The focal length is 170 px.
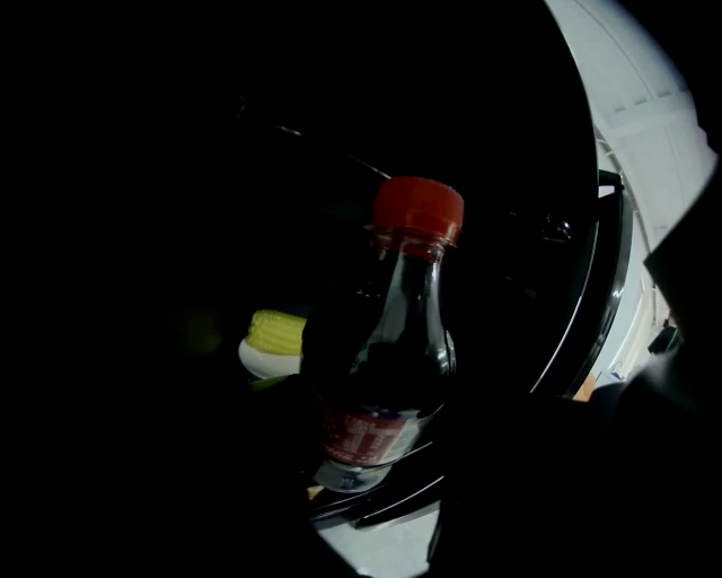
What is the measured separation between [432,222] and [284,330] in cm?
19.5

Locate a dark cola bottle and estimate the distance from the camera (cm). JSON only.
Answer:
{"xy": [378, 371], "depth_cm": 7.2}

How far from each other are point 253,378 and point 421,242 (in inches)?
7.83

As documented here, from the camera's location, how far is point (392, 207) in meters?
0.08

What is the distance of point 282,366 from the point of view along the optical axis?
0.17m

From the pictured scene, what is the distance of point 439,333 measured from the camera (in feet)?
0.27

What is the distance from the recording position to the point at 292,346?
0.20 m

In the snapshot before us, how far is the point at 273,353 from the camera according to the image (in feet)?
0.59

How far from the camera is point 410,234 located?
0.248 ft

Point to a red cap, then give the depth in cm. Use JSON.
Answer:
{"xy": [417, 210], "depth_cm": 7.2}

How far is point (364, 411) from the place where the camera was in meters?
0.07

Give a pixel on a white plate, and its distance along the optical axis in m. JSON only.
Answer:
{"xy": [271, 361], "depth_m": 0.171}

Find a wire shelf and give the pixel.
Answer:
(384, 497)

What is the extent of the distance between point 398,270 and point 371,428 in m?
0.08

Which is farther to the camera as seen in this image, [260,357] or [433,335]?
[260,357]

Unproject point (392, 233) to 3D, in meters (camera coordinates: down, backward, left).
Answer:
(-0.027, -0.079, -0.015)

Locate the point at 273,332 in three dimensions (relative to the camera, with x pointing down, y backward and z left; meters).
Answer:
(0.051, -0.187, 0.105)

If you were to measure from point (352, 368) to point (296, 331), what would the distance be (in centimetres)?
15.4

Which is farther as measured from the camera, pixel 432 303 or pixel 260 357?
pixel 260 357

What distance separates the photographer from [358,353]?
0.07 meters
